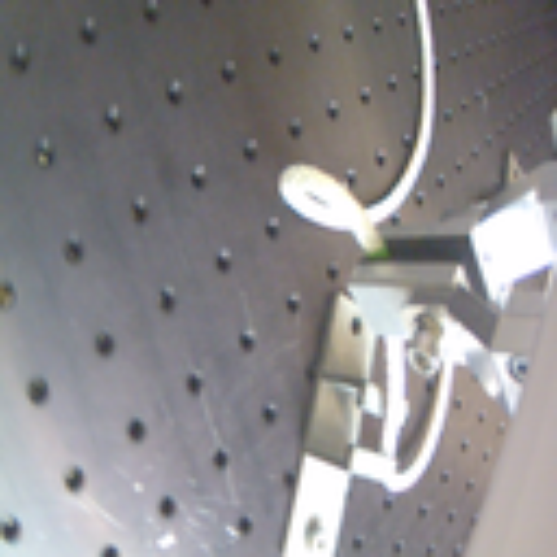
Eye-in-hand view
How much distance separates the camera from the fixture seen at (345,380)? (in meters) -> 0.188 meters.
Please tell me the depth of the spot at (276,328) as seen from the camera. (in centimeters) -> 18.4 centimeters.
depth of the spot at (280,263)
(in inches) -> 7.3 inches.
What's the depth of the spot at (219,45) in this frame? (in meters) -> 0.173 meters.
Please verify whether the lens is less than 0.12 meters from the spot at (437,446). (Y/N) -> N.
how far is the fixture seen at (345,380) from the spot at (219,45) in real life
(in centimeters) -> 11.4 centimeters.
